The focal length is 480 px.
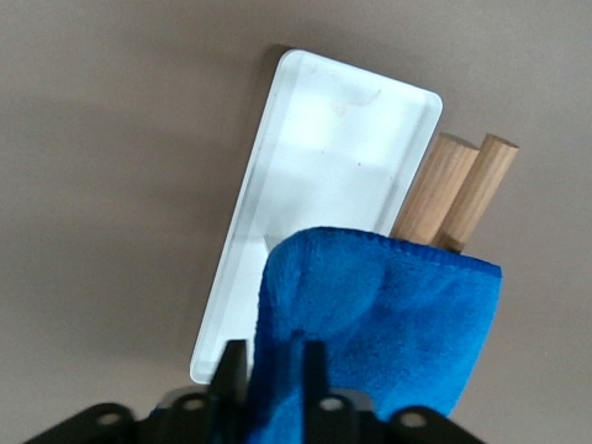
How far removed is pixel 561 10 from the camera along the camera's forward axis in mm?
293

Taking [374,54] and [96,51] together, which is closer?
[96,51]

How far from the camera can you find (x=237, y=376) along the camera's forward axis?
0.472ft

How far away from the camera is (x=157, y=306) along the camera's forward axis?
32.3 cm

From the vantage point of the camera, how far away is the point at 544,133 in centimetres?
33.4

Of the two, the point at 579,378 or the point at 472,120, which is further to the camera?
the point at 579,378

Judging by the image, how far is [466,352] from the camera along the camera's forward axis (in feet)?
0.613

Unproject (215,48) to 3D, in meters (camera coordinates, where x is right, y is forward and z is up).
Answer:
(-0.044, 0.256, 0.094)

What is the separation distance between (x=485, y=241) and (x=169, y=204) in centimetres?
23.7

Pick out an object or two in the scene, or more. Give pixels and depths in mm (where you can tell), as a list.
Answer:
- rods (461, 184)
- towel (386, 313): 171 mm

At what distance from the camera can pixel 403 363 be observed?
0.178 metres

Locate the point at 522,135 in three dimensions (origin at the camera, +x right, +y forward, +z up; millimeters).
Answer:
(159, 330, 61)

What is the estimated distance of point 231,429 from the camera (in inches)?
5.26

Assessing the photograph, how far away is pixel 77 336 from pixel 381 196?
0.223 meters

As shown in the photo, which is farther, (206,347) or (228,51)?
(206,347)

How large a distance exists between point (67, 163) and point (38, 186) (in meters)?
0.021

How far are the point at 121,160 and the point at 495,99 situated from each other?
0.240m

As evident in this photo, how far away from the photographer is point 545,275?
0.401 metres
